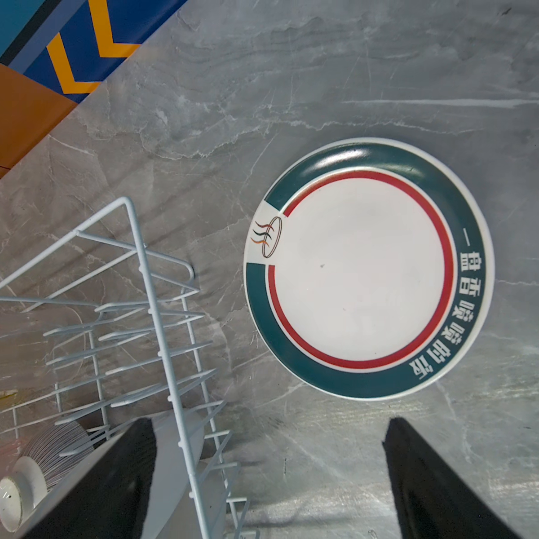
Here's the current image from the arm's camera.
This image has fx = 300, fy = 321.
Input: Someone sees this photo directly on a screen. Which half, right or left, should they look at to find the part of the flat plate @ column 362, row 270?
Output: Right.
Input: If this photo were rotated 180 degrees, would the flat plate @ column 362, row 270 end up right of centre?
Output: No.
